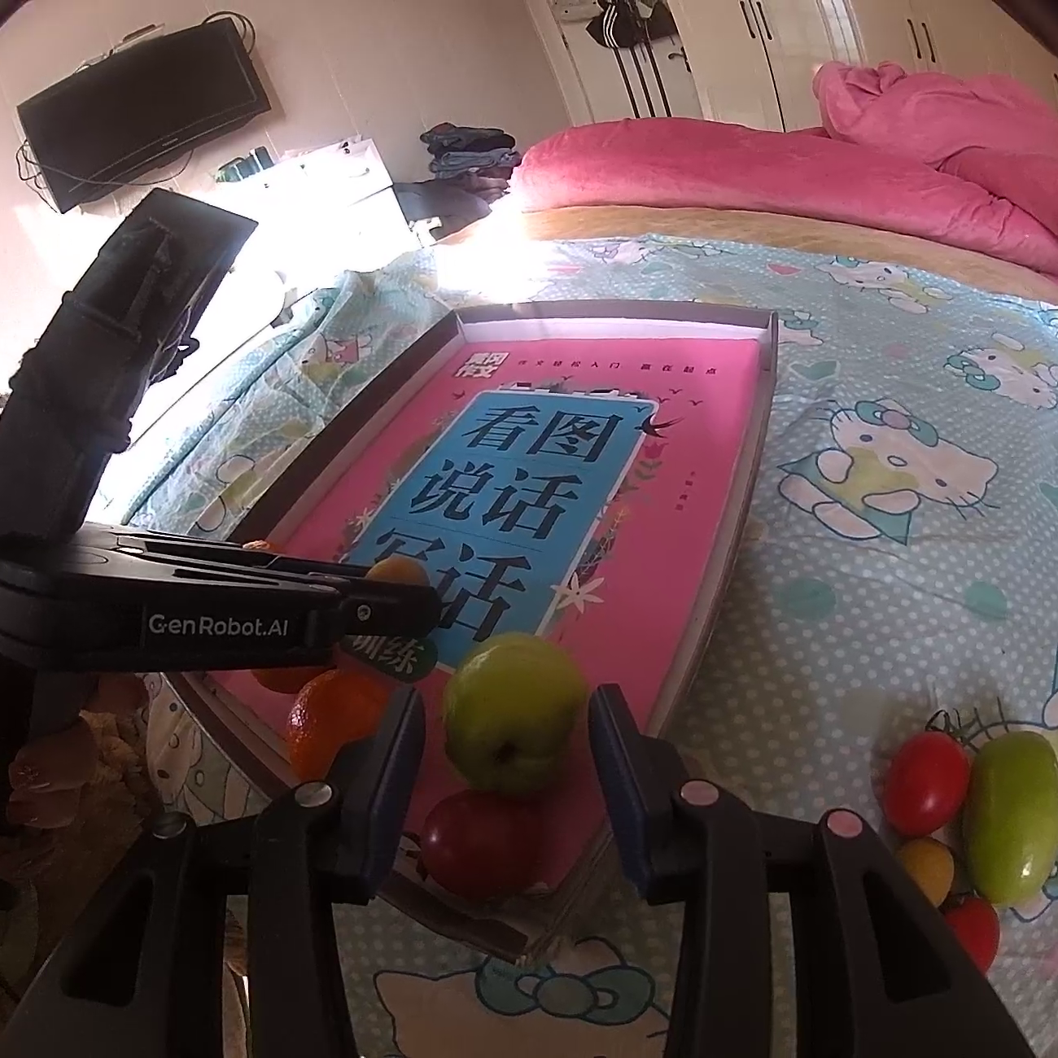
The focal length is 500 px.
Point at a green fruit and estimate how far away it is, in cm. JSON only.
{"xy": [513, 699], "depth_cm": 12.2}
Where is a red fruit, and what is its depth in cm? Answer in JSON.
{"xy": [482, 842], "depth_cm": 11.3}
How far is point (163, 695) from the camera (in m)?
0.223
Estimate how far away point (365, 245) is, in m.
1.231
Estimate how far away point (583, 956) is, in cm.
11.0
